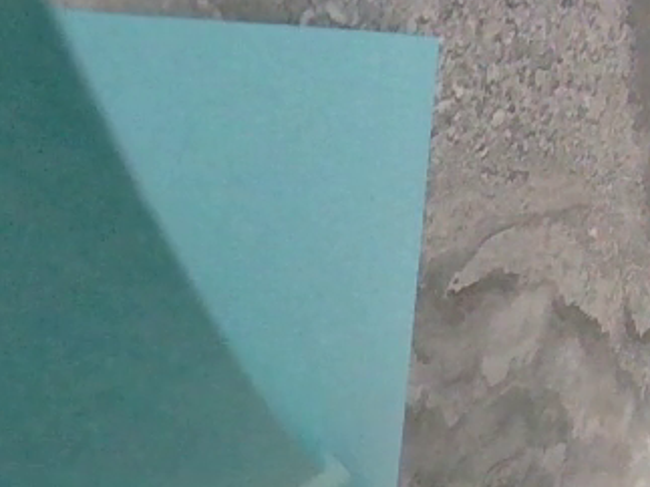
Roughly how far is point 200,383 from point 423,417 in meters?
0.05

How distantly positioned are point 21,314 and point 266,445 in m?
0.03

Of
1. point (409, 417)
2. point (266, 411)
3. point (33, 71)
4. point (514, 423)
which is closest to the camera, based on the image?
point (33, 71)

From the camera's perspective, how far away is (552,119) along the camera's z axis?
127mm

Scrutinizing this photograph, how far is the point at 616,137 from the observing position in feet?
0.49

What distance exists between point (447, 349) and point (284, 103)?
0.169 ft

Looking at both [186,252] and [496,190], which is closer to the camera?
[186,252]

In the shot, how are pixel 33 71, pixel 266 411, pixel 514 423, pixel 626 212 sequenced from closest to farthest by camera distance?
pixel 33 71 → pixel 266 411 → pixel 514 423 → pixel 626 212

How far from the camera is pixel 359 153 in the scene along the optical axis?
8.7 centimetres

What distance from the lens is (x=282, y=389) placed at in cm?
8.3

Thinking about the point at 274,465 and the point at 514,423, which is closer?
the point at 274,465

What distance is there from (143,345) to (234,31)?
2.8cm

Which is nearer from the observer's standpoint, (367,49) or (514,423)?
(367,49)

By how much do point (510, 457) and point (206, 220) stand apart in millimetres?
92

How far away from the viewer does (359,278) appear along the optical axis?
0.09m

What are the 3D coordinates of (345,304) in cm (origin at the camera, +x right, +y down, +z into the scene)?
(0.2, 0.7, 9.0)

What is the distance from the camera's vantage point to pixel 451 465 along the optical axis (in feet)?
0.40

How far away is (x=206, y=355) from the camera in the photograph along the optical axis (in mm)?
72

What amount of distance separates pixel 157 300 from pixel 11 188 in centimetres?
1.7

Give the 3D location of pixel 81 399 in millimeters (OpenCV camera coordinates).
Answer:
(-20, 13, 62)

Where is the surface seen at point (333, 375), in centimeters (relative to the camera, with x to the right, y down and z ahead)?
(0.1, 1.5, 9.0)

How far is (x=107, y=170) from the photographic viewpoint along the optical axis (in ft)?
0.20

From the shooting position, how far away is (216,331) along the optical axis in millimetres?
73
